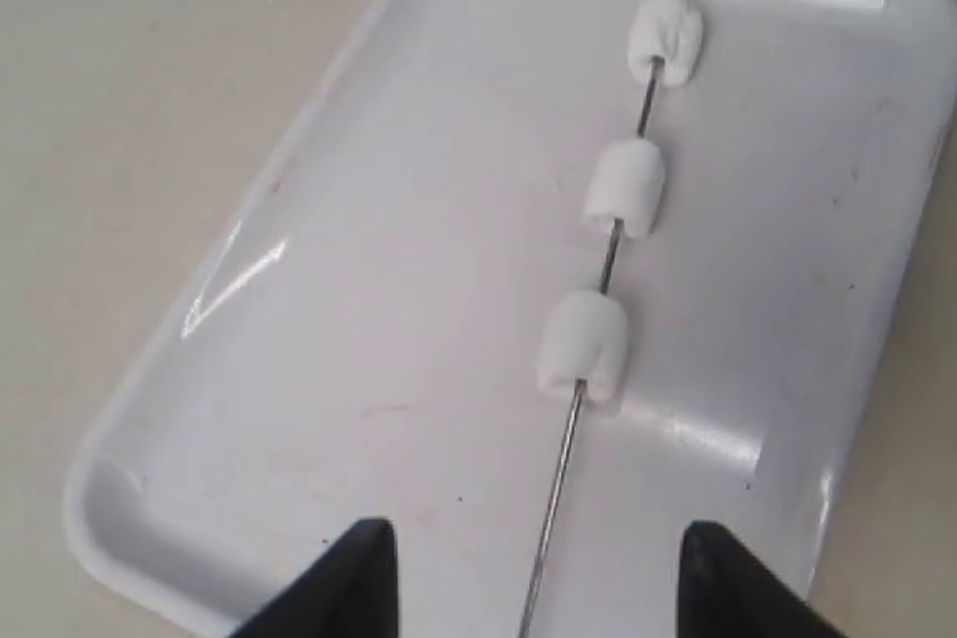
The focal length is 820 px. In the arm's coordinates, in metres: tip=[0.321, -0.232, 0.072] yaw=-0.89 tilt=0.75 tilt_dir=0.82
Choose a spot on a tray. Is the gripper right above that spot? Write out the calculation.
Tray: pixel (336, 374)
Where the gripper would land: (585, 624)
Error right in the image ≈ -0.071 m
Error up in the image ≈ 0.069 m
Image right, in the arm's axes = (cos(yaw), sin(yaw)) = (cos(-0.89), sin(-0.89)) = (0.629, -0.777)
Image up, in the arm's axes = (-sin(yaw), cos(yaw)) = (0.777, 0.629)
Move = error right × image right + error up × image up = -0.071 × (0.629, -0.777) + 0.069 × (0.777, 0.629) = (0.009, 0.099) m
Goal = tip + move = (0.321, -0.232) + (0.009, 0.099) = (0.330, -0.133) m
Distance to move = √(0.009² + 0.099²) = 0.099 m
Lined up (within 0.02 m)? 0.099 ≥ 0.02, so no
